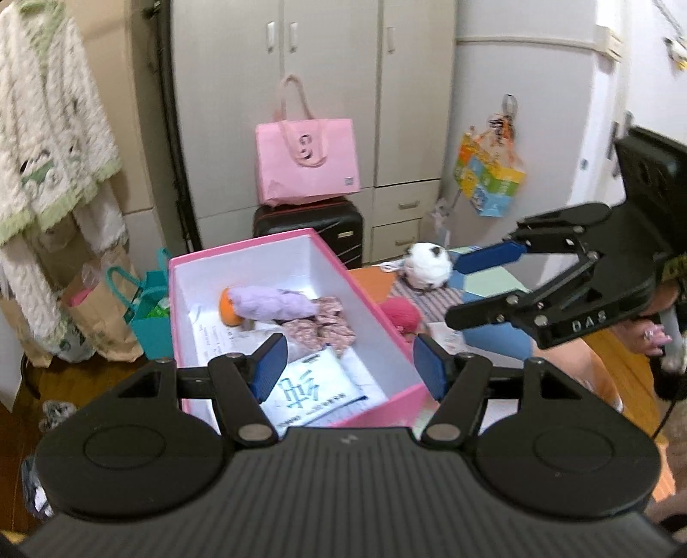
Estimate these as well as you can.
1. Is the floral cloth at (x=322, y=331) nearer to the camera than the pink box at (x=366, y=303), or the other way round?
The pink box.
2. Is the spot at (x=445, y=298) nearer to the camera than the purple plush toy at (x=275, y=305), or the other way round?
The purple plush toy at (x=275, y=305).
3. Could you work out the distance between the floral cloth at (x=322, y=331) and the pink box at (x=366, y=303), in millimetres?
89 mm.
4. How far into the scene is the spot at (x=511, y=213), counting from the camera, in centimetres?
101.9 cm.
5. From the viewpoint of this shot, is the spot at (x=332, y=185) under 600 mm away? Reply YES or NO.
NO.
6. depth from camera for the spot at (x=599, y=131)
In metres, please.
0.650 m.
